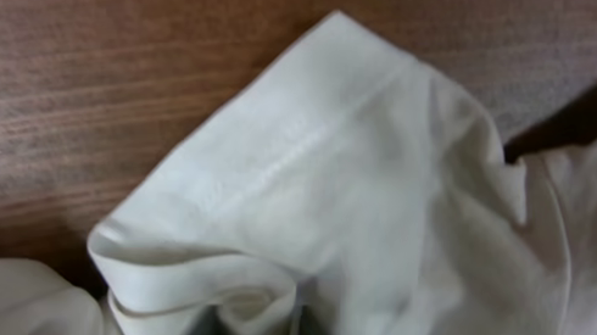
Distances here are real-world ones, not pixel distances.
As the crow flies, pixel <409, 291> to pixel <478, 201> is 3.4 centimeters.
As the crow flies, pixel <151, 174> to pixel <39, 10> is 5.1 centimeters.
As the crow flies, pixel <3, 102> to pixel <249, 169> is 6.8 centimeters.
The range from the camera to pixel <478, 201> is 12.3 centimeters.
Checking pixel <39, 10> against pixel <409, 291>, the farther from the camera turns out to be pixel <409, 291>.
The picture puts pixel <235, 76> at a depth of 11.1 centimeters.
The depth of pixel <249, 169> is 10.7 centimeters.
